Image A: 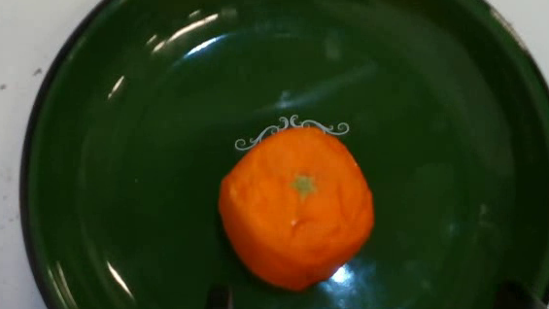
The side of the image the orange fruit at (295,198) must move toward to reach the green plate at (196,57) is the left.
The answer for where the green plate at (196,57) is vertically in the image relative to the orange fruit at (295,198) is up.
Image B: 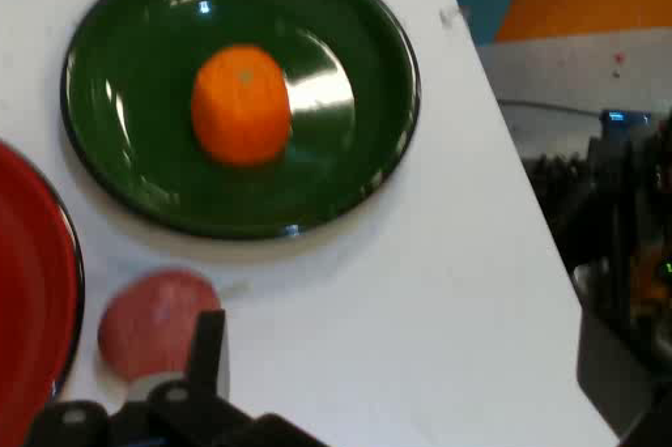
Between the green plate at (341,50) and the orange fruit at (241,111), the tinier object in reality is the orange fruit.
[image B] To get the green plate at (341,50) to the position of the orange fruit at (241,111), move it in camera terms 67mm to the left, 49mm down and 74mm back.
